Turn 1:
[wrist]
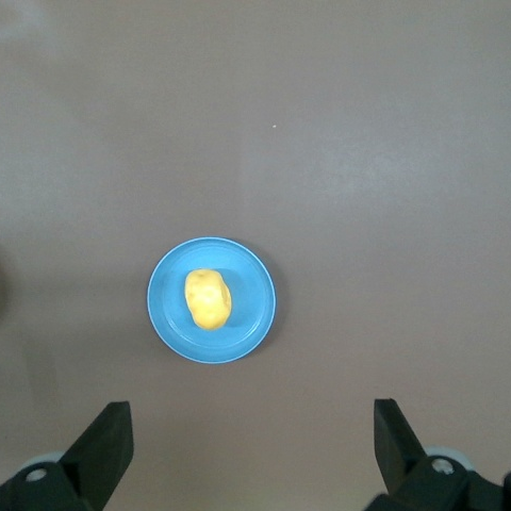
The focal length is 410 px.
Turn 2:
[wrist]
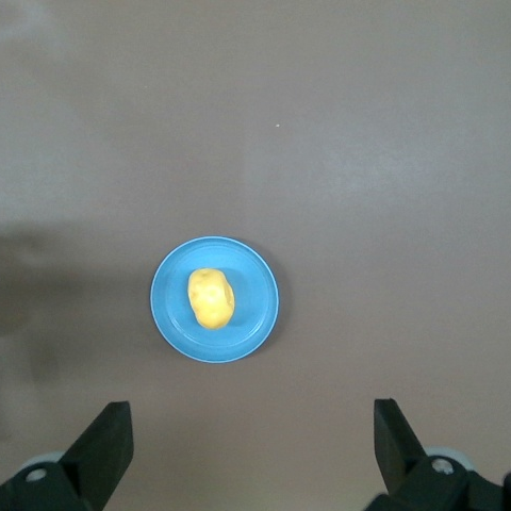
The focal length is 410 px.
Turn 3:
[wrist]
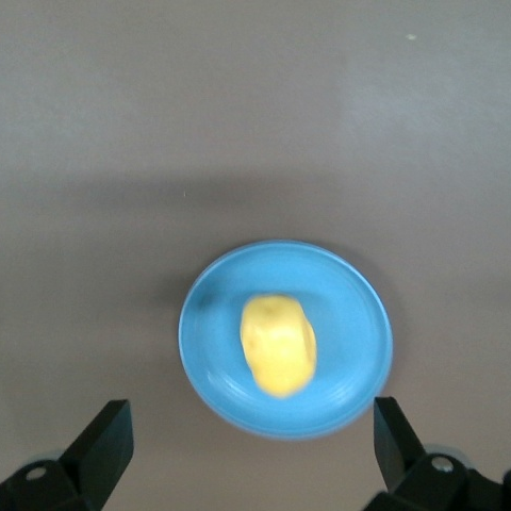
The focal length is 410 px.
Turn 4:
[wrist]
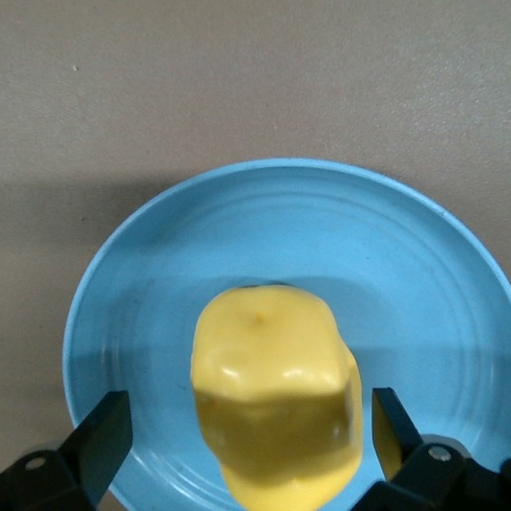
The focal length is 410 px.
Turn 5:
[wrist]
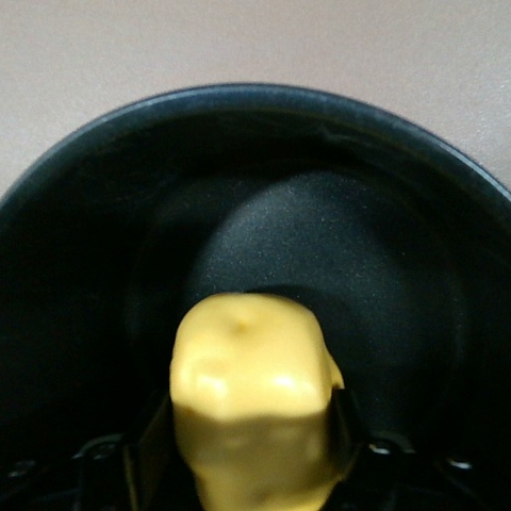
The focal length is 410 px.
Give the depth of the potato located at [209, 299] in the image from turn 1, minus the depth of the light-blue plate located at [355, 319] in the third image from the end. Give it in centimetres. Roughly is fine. 22 centimeters
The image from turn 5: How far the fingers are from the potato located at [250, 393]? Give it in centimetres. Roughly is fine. 3 centimeters
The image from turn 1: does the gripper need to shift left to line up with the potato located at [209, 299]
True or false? true
